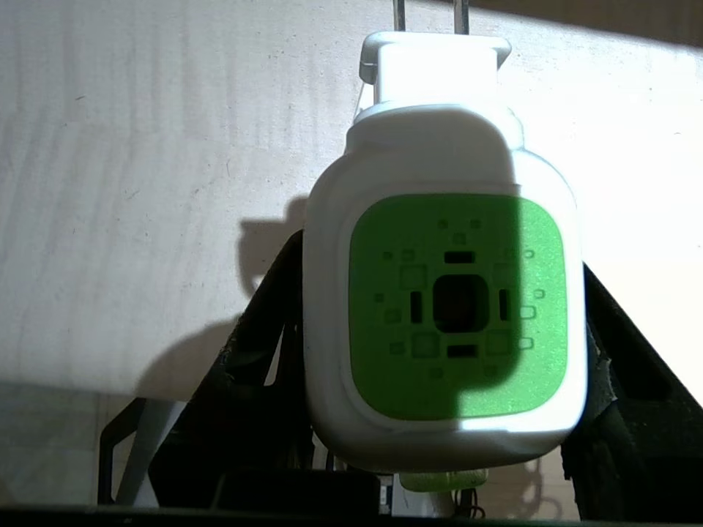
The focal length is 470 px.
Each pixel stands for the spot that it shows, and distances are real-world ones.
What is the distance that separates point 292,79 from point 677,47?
0.195m

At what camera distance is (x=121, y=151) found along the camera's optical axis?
23.3 centimetres

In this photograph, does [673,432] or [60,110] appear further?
[60,110]

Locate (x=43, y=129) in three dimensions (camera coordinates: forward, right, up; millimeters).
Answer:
(234, -144, 63)

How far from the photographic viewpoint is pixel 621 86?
22.7cm

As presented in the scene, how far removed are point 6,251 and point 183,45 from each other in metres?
0.130

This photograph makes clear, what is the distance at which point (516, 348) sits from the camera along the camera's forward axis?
0.245 ft

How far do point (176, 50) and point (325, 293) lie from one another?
0.201 metres

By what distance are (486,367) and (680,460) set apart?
30 mm

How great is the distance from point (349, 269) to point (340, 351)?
1.3 centimetres

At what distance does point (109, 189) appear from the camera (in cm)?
23.4

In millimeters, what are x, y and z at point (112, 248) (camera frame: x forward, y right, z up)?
(237, -115, 7)

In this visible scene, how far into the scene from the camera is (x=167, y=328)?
0.792 feet

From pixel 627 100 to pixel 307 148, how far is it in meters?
0.163

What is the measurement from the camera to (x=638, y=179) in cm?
22.9

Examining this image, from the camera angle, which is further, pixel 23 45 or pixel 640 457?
pixel 23 45

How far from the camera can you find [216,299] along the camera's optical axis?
239 millimetres

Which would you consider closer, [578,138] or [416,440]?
[416,440]

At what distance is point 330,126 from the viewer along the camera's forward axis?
230mm

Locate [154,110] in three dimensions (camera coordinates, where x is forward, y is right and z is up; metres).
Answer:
(0.231, -0.093, 0.072)

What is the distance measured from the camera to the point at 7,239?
23.8 centimetres
